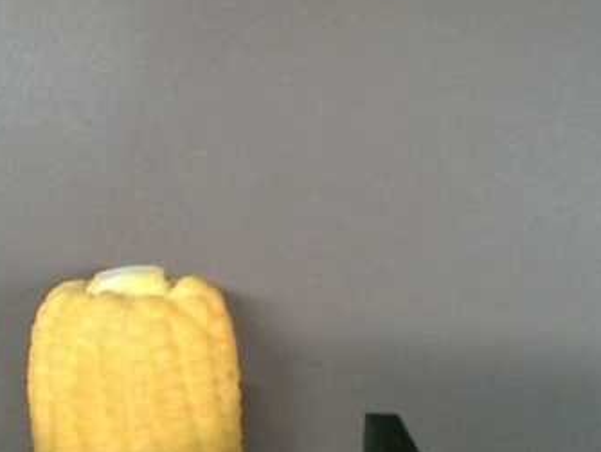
### In this picture, how far from the camera is the cob @ (135, 434)?
A) 3 inches
B) 6 inches
C) 4 inches
B)

